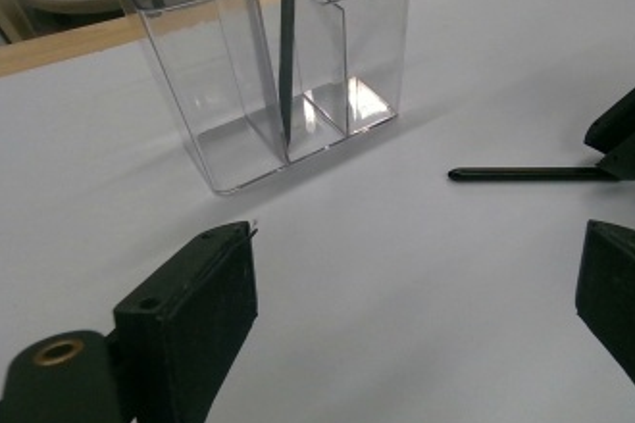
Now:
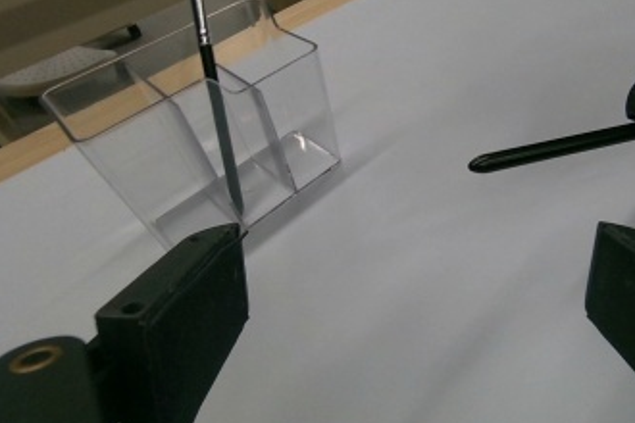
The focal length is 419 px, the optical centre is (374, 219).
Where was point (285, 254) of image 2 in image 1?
[326, 200]
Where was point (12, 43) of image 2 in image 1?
out of view
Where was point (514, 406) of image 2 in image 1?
[559, 402]
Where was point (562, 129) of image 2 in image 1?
hidden
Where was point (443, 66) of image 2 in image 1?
[513, 47]
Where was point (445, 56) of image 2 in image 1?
[515, 38]
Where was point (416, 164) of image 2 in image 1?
[475, 137]
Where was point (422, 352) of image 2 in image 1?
[464, 327]
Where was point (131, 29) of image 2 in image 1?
out of view
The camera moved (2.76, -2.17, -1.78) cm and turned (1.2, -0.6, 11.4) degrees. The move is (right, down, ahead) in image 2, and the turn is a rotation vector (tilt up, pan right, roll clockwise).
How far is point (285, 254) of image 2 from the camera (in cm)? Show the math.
Same point in image 1: (326, 200)
Lens distortion: small
Without the rotation = (326, 200) rotated by (-1.2, 0.6, -11.4) degrees = (329, 218)
Disparity in x = 329 - 285 = 44 px
Pixels from centre = 329 - 374 = -45 px
Depth = (focal length * move right - pixels from centre * move ahead) / disparity = (419 * 2.76 - (-45) * (-1.78)) / 44 = (1156.44 - 80.1) / 44 = 1076.34 / 44 = 24.5 cm
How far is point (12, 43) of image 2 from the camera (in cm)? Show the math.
Same point in image 1: out of view, so can't triangulate
Depth ≈ 108.1 cm
